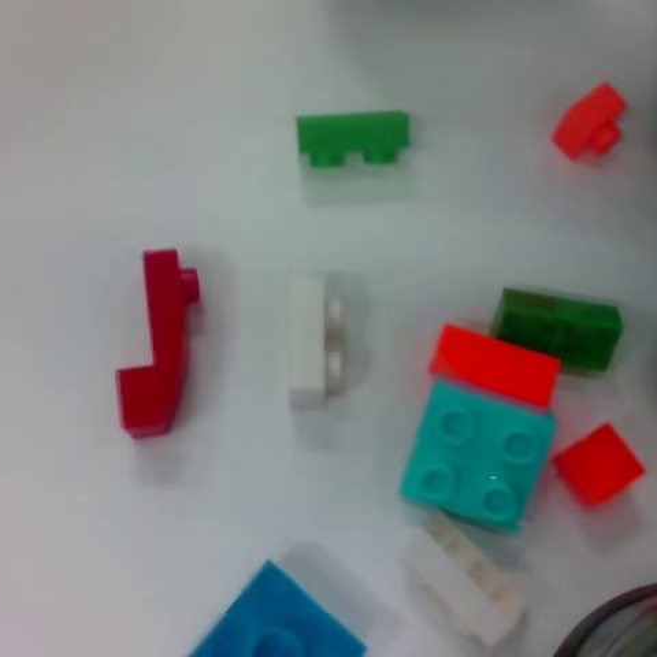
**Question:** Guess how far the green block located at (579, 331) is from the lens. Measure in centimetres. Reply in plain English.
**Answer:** The distance between the lens and the green block located at (579, 331) is 22.1 centimetres.

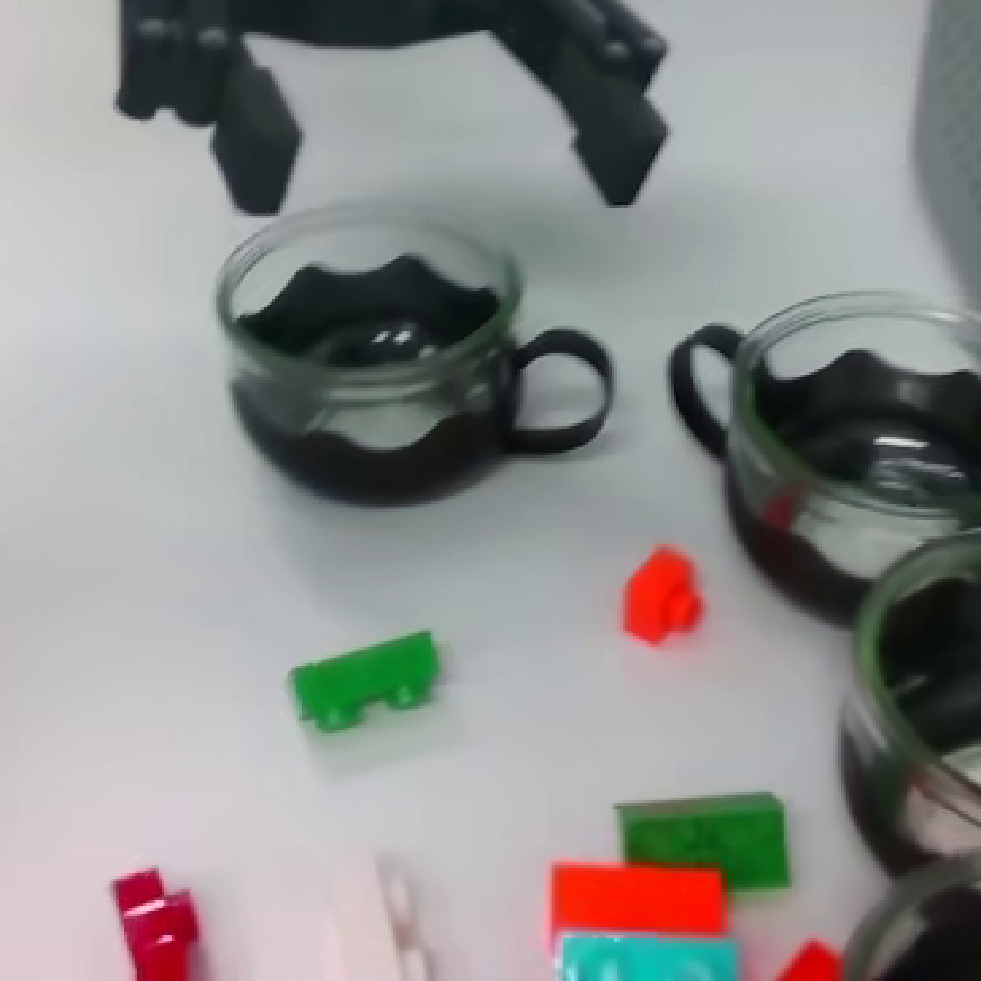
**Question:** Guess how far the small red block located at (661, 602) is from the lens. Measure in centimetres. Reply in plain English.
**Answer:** The distance between the lens and the small red block located at (661, 602) is 36.0 centimetres.

